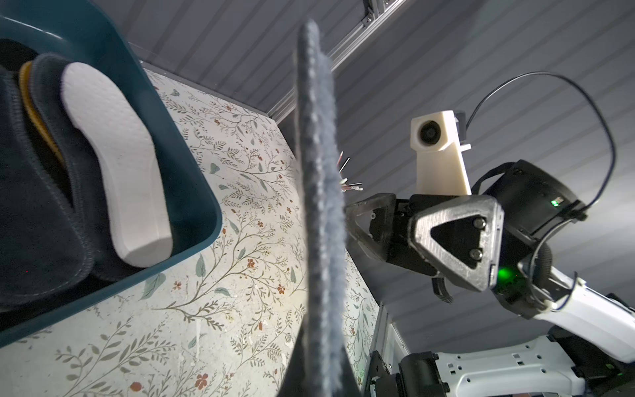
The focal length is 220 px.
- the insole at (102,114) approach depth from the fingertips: 19.7 cm.
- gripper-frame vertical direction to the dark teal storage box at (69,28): Up.
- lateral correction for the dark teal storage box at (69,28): 31.8 cm to the left.
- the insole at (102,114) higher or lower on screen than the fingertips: Higher.
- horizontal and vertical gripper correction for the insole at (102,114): 23.9 cm to the left / 5.4 cm up.
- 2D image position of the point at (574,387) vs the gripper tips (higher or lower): Lower.
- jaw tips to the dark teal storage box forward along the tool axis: 28.5 cm.
